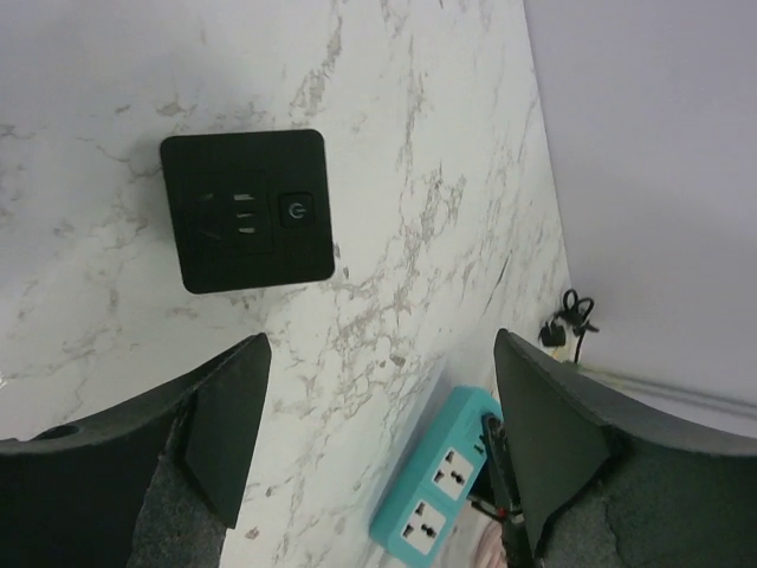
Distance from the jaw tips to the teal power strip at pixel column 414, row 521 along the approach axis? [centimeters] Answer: Approximately 1.2 centimeters
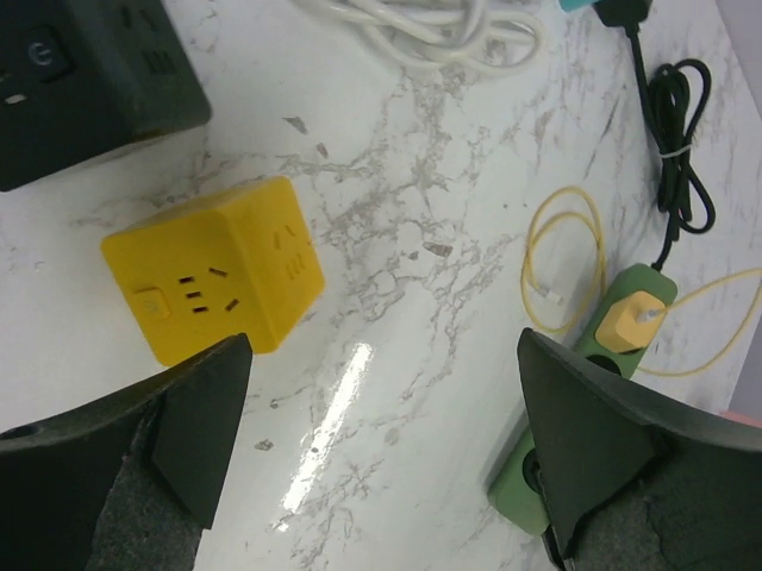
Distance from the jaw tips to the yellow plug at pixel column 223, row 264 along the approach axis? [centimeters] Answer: Approximately 3.2 centimeters
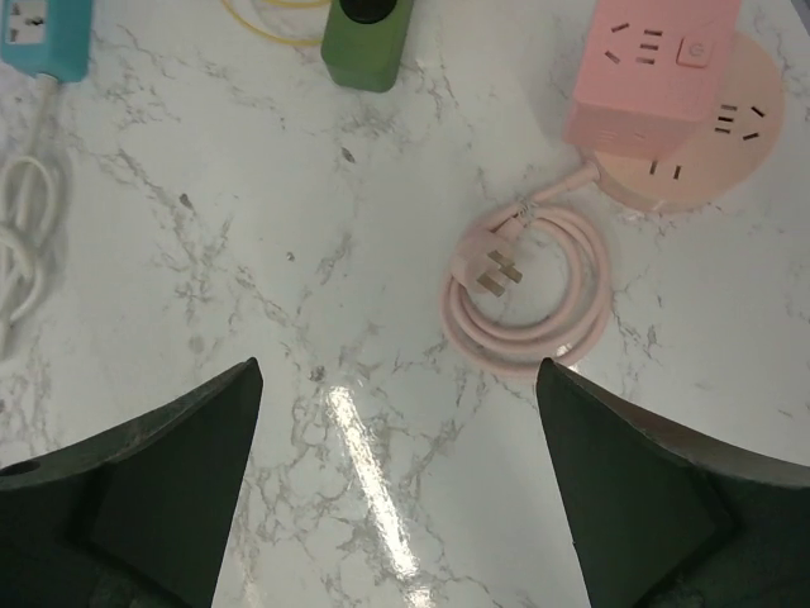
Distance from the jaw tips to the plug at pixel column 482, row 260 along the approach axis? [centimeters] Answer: Approximately 12.9 centimeters
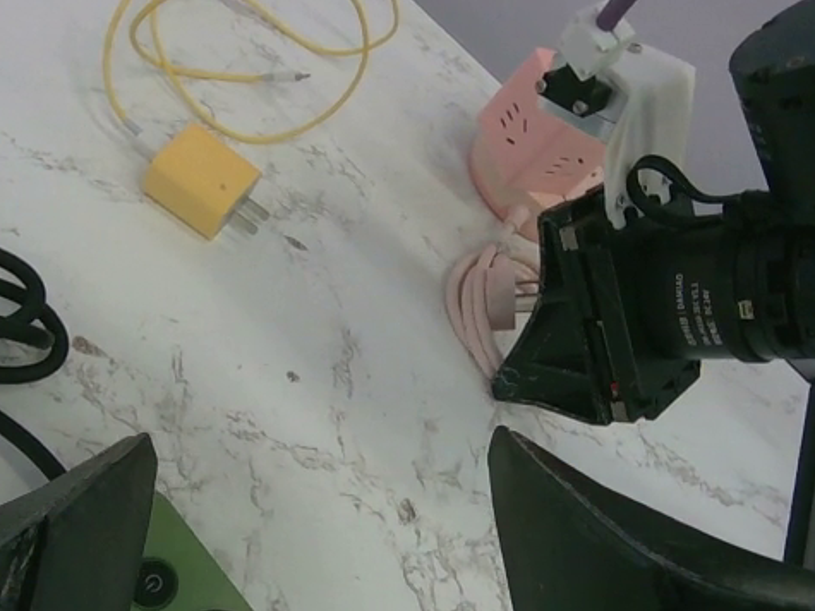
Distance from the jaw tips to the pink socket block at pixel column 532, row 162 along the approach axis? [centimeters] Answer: Approximately 26.7 centimeters
